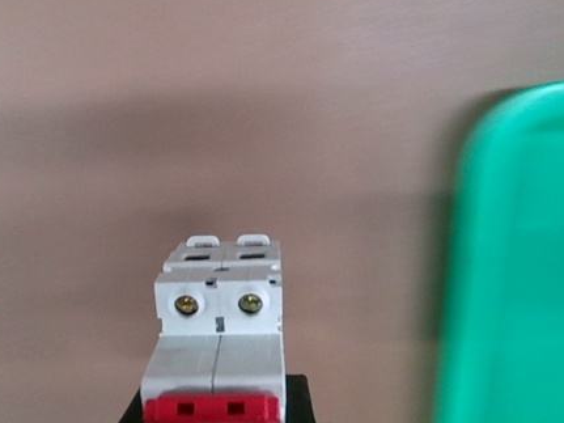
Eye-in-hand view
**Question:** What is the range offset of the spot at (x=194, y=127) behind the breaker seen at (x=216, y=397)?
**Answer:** 5.0 in behind.

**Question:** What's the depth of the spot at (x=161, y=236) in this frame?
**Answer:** About 10.4 in.

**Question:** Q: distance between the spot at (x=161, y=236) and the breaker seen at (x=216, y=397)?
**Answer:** That's roughly 6.0 in.

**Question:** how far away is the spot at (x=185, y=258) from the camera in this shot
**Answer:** 6.5 in, roughly.

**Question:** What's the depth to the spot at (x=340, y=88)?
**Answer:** The depth is 9.5 in.

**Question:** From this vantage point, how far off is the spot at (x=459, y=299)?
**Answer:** I'd say 10.2 in.

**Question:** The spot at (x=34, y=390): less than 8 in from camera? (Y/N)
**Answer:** N

